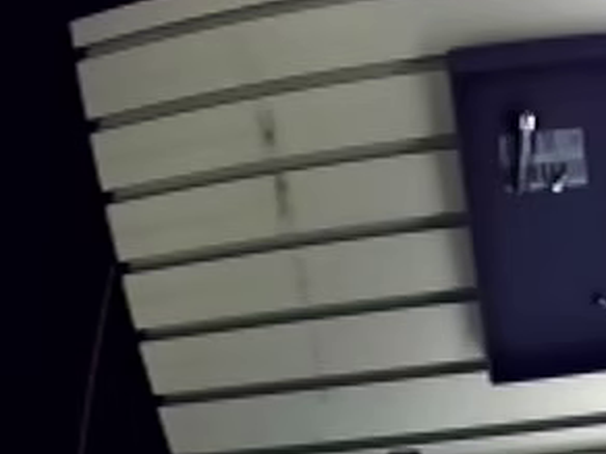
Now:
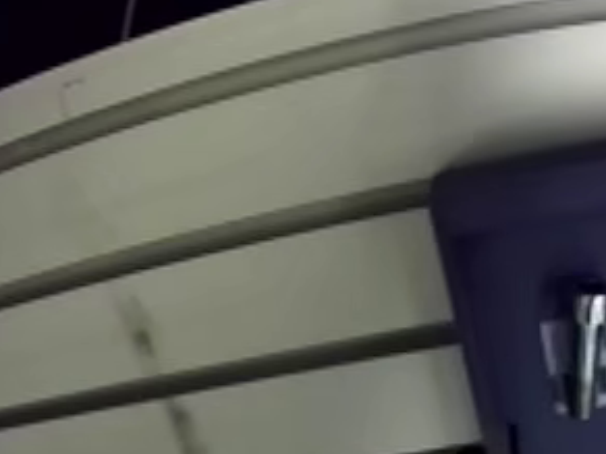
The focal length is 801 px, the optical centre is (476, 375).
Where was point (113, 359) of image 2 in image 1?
[246, 148]
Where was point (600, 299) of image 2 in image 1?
[532, 118]
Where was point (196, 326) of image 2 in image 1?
[303, 129]
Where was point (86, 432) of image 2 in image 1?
[216, 196]
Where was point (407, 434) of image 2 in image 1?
[418, 203]
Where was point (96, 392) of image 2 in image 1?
[227, 172]
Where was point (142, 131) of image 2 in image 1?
[291, 15]
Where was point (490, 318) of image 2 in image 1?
[473, 131]
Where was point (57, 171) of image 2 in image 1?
[235, 32]
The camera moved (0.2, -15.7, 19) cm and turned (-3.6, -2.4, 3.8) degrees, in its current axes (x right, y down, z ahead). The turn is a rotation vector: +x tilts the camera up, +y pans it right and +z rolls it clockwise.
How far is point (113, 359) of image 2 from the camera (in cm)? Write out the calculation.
In image 1: (246, 148)
Lens distortion: too large to triangulate
Depth ≈ 27.7 cm
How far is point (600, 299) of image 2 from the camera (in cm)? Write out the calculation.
In image 1: (532, 118)
Lens distortion: too large to triangulate
Depth ≈ 25.0 cm
